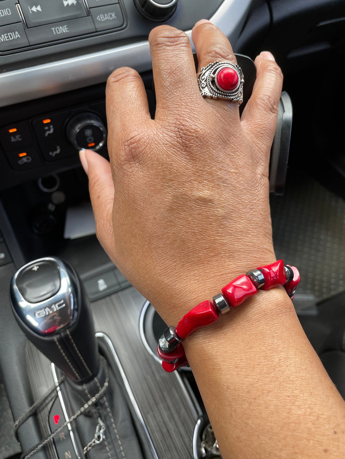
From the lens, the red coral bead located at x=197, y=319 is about 0.190 metres away.
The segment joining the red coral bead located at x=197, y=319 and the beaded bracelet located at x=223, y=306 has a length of 0.013 metres.
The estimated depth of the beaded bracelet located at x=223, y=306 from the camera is 0.189 metres.
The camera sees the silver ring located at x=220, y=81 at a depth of 0.211 metres.
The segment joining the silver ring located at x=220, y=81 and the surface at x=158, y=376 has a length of 0.199 metres.
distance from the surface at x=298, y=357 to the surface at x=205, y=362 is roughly 0.041 metres
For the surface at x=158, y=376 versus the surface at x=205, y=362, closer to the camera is the surface at x=205, y=362.
